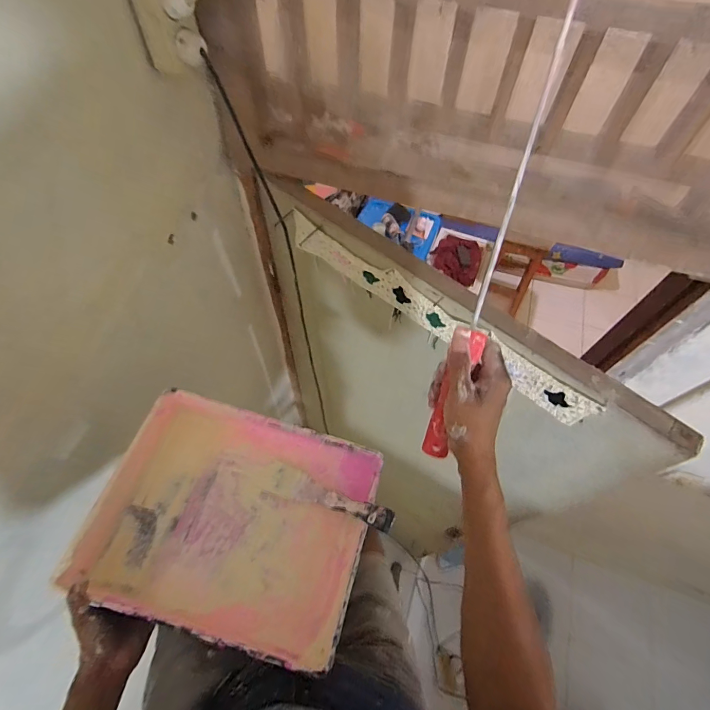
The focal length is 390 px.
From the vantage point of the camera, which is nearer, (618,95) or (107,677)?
(107,677)

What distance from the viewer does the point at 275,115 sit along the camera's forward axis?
64.8cm

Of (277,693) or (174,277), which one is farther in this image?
(174,277)

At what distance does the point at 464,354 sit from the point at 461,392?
37 millimetres

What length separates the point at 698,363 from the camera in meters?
0.77

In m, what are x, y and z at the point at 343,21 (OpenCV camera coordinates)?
(-0.016, -0.493, 0.574)

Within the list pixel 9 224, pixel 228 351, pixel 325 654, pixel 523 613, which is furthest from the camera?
pixel 228 351

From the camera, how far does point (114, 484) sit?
523 millimetres

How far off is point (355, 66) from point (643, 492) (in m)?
1.87

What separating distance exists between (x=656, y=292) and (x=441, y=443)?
2.187 feet

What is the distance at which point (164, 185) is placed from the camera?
0.61m

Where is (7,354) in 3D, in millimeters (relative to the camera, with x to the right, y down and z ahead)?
(-413, 0, 461)

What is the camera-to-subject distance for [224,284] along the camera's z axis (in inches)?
33.79

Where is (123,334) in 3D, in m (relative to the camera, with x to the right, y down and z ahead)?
(-0.379, -0.033, 0.634)

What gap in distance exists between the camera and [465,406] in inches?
14.14

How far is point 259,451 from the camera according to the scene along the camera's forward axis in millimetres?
595

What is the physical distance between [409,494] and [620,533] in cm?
138.5

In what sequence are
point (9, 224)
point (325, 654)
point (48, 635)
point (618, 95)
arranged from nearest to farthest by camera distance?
point (9, 224) → point (325, 654) → point (618, 95) → point (48, 635)

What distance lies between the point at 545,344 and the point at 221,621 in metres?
0.56

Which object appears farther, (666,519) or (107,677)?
(666,519)

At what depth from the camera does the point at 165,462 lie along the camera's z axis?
601 mm

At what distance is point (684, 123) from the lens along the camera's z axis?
20.90 inches

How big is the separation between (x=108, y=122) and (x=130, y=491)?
49.8cm
